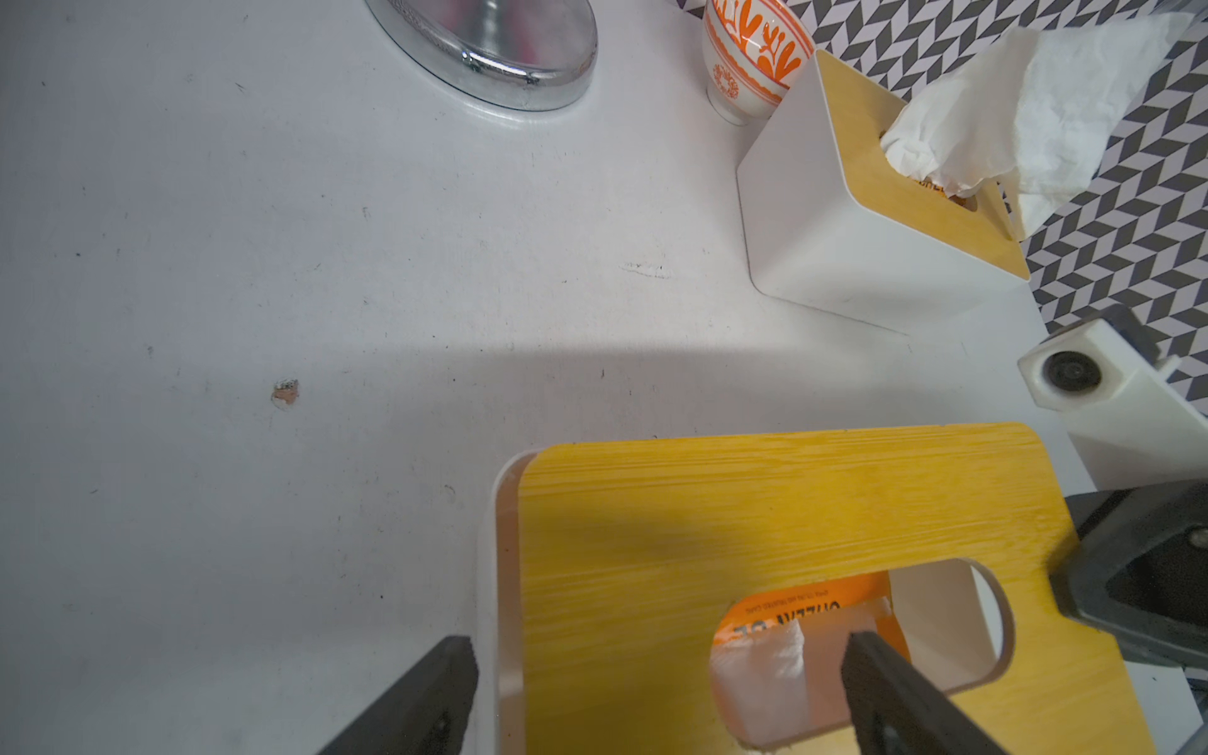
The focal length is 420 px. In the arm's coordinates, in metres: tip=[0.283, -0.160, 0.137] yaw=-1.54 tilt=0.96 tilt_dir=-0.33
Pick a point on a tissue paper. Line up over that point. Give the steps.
Tissue paper: at (1017, 119)
Going straight down, the gripper lands at: (611, 639)
Error right in the image ~ 0.225 m
Error up in the image ~ 0.251 m
Image right, in the arm's axes = (cos(yaw), sin(yaw)) = (cos(-1.54), sin(-1.54)) = (0.031, -1.000)
Image up, in the arm's axes = (-sin(yaw), cos(yaw)) = (1.000, 0.031)
Move = error right * image right + error up * image up = 0.225 * (0.031, -1.000) + 0.251 * (1.000, 0.031) = (0.258, -0.217) m
Goal = tip + move = (0.283, -0.160) + (0.258, -0.217) = (0.541, -0.377) m
Length of the move = sqrt(0.258**2 + (-0.217)**2) = 0.337 m
Lined up before the move (within 0.02 m)? 0.337 >= 0.02, so no
